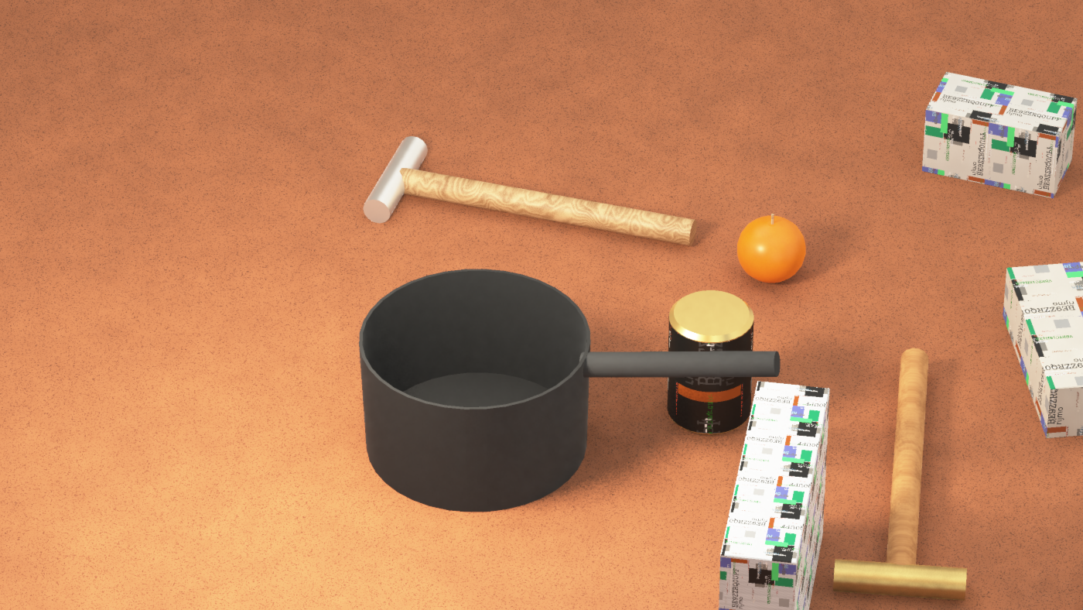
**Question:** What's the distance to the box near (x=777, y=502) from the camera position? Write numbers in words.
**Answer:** eleven feet

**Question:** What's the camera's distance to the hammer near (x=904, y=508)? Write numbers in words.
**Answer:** eleven feet

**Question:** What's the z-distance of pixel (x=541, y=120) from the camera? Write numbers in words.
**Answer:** thirteen feet

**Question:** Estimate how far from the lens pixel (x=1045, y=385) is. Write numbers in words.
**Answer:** twelve feet

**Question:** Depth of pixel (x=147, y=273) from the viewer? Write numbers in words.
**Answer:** twelve feet

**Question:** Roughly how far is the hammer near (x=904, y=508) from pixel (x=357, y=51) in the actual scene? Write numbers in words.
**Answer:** three feet

